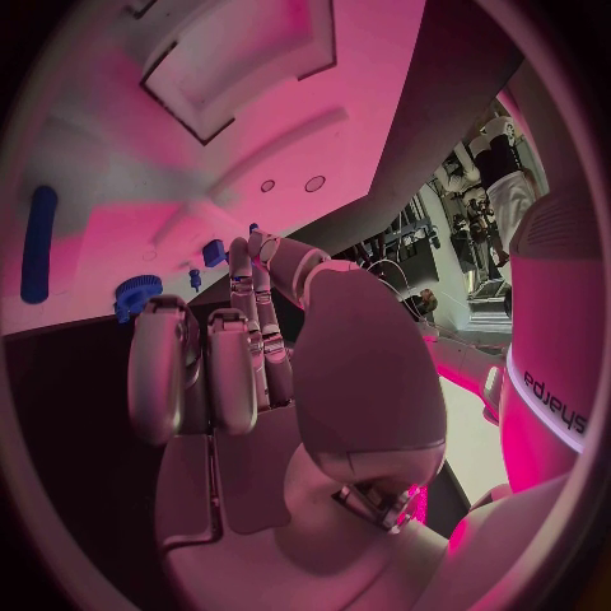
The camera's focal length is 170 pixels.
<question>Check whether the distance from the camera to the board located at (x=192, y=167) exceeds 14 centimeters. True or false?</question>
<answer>false</answer>
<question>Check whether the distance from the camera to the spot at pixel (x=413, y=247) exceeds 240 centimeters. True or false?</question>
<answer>false</answer>
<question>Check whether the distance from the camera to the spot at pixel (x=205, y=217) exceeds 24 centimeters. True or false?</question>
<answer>false</answer>
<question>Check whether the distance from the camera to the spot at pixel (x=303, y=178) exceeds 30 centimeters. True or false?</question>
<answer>false</answer>
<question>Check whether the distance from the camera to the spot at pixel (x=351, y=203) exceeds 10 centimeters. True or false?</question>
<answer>true</answer>
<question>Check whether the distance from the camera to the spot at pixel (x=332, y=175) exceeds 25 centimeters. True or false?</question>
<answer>false</answer>
